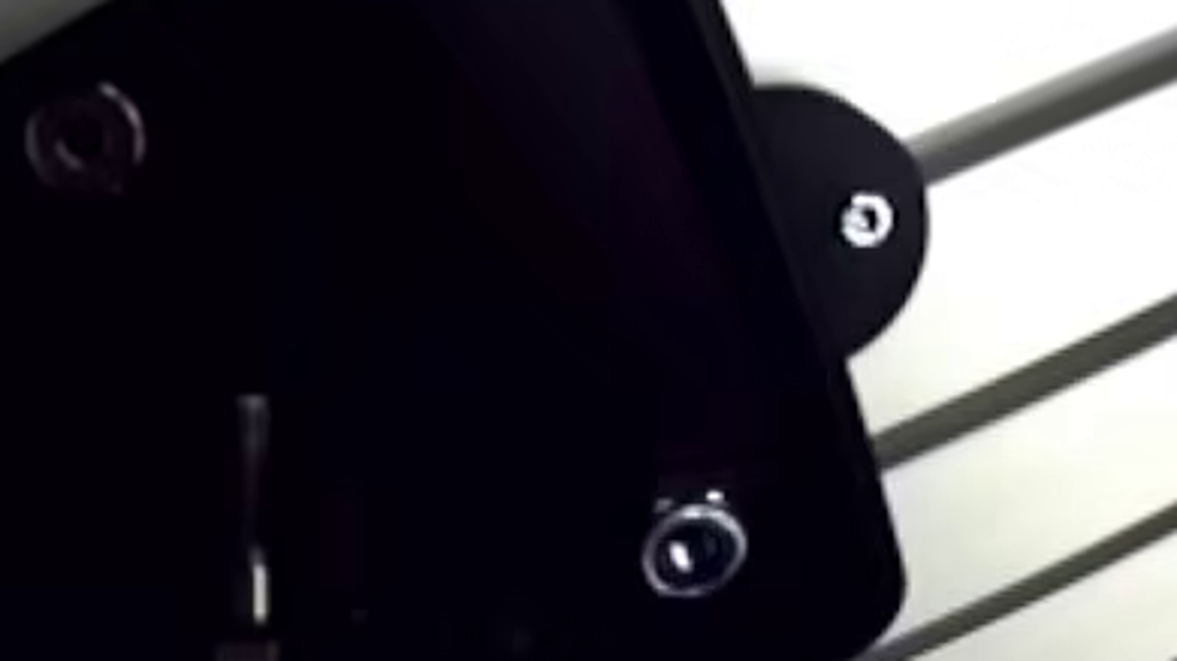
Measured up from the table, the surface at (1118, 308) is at 0.000 m.
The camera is 0.164 m above the table.
